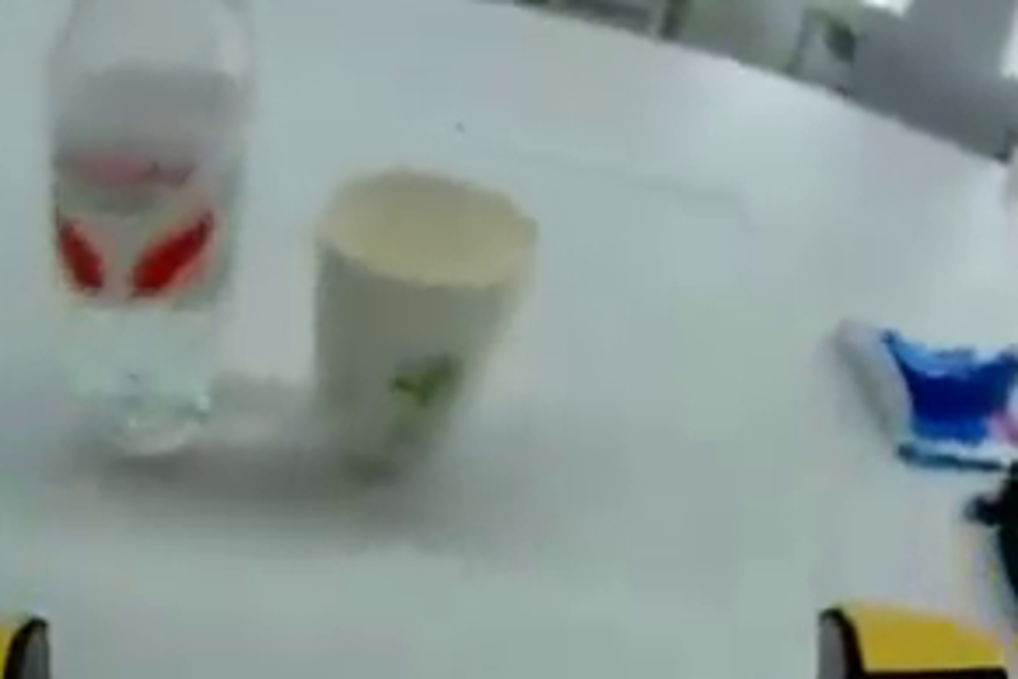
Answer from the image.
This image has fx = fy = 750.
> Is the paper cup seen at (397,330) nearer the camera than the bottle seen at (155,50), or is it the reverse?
The bottle
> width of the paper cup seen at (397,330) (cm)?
5 centimetres
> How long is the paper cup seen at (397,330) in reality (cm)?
9 centimetres
